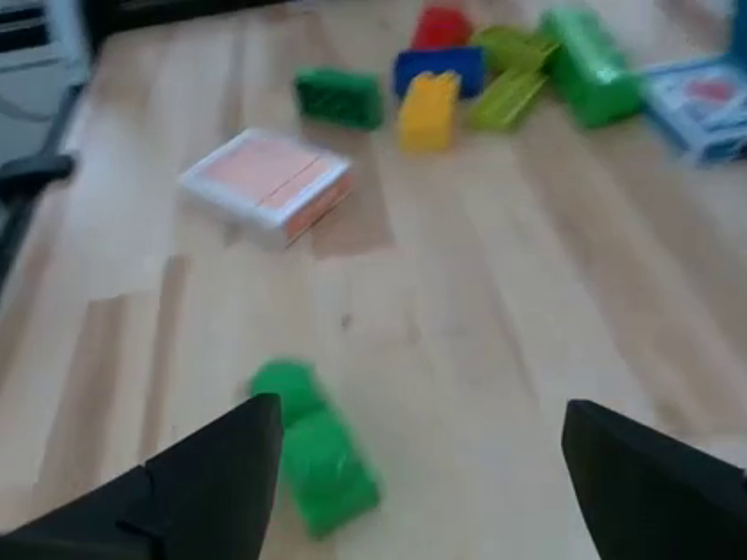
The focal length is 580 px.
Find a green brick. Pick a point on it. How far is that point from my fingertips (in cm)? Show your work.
Where the fingertips would meet: pixel (426, 418), depth ≈ 10.9 cm
Green brick: pixel (314, 465), depth ≈ 20.0 cm
Forward = object depth - fingertip depth = 20.0 - 10.9 = 9.1 cm
Right of the fingertips ≈ -3.0 cm
Down from the fingertips ≈ 3.2 cm
Distance = √(forward² + right² + down²) = √(9.1² + (-3.0)² + 3.2²) = 10.1 cm
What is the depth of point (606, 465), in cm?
9.1
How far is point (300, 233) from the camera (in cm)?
33.7
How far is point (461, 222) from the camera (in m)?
0.332
